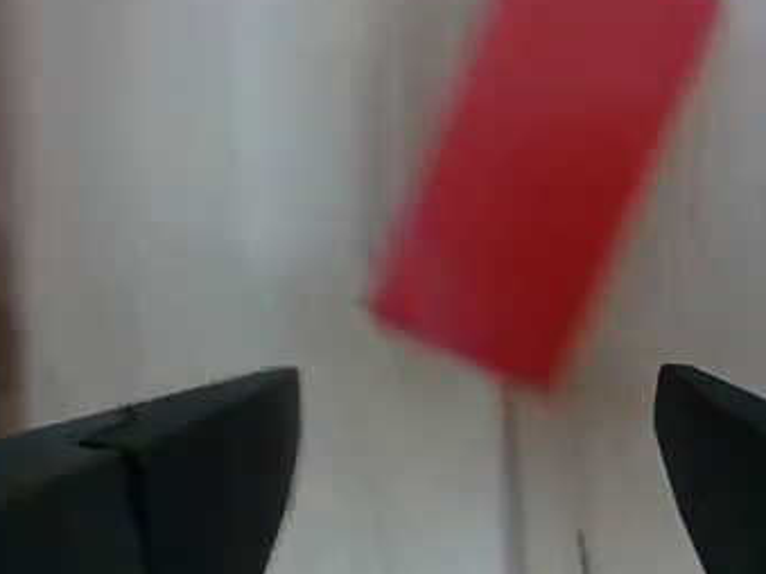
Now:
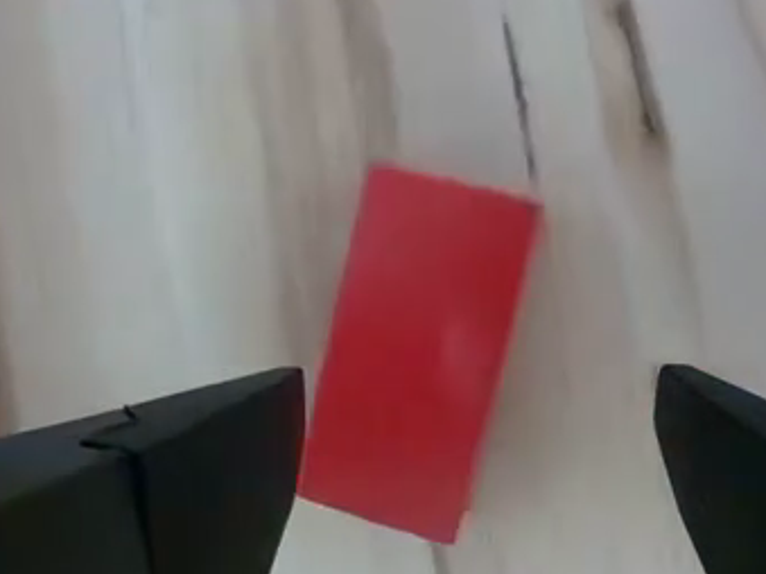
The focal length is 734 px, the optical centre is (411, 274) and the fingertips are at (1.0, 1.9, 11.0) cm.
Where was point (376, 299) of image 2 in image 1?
[497, 116]
